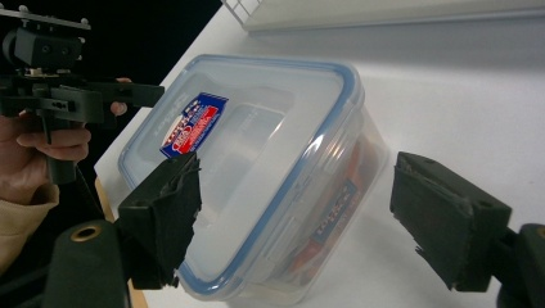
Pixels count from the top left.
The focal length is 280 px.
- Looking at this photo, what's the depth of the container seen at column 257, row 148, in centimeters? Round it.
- ~14 cm
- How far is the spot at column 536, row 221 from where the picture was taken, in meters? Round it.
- ~0.12 m
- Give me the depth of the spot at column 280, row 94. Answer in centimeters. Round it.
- ~15 cm
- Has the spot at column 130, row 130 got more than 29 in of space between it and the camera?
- no
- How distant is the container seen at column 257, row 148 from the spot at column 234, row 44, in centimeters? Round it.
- ~30 cm
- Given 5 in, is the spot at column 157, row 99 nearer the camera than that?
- no
